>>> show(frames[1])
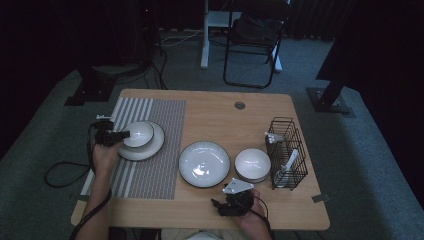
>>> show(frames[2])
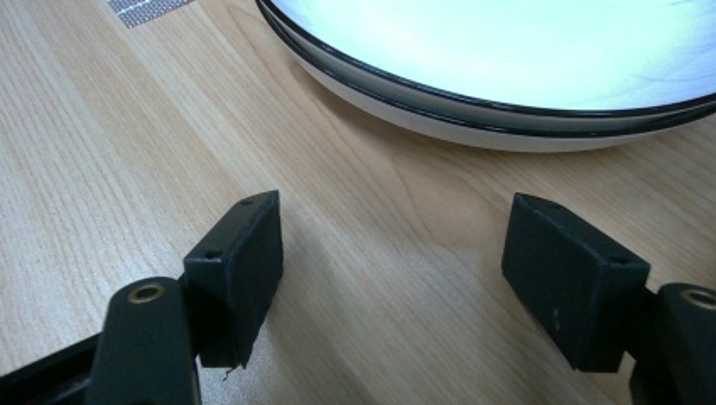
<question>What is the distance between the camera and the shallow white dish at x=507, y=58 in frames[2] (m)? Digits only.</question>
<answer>0.135</answer>
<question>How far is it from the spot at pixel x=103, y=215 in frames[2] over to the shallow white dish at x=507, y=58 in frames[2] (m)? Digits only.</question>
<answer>0.148</answer>
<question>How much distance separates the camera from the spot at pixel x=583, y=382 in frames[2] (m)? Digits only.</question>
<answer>0.090</answer>
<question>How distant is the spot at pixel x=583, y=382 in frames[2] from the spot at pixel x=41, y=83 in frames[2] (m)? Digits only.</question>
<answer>0.207</answer>
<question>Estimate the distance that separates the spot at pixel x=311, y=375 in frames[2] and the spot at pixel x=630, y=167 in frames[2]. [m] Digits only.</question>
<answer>0.120</answer>
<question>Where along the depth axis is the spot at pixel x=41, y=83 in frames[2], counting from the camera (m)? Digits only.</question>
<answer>0.142</answer>
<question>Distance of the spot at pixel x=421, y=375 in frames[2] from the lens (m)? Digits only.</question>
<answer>0.091</answer>
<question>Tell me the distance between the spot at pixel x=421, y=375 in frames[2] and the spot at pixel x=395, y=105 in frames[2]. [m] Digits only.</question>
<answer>0.068</answer>
